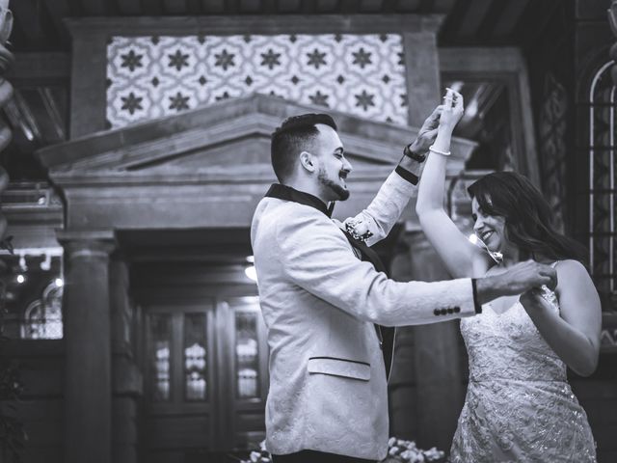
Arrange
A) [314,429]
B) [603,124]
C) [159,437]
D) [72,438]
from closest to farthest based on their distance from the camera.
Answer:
1. [314,429]
2. [72,438]
3. [603,124]
4. [159,437]

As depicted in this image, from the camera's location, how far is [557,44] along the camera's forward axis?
10.6 m

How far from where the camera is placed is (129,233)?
31.1 feet

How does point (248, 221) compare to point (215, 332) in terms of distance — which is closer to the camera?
point (248, 221)

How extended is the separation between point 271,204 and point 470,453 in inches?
47.7

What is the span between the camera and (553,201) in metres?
10.9

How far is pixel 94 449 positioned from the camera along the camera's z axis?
8.56m

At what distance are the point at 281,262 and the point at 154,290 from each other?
991cm

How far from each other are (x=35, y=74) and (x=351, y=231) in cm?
854

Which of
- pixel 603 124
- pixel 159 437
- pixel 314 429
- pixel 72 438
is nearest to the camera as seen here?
pixel 314 429

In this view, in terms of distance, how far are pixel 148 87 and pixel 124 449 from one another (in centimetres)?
417

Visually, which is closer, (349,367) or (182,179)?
(349,367)

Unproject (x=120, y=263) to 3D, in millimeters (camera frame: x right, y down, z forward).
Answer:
(-2157, 370, 10117)

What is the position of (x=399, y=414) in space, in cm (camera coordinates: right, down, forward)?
(99, 198, 957)

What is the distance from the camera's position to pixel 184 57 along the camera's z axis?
34.8 ft

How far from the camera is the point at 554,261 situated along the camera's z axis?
3.36 m

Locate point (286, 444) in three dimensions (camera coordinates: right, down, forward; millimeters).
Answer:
(-72, 709, 2947)

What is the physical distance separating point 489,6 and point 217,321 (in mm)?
5715

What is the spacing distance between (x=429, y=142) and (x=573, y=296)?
875 mm

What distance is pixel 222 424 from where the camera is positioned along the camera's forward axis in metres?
12.4

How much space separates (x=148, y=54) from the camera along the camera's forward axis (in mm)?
10609

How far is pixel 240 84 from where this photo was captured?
1048 cm

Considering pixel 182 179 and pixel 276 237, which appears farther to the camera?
pixel 182 179
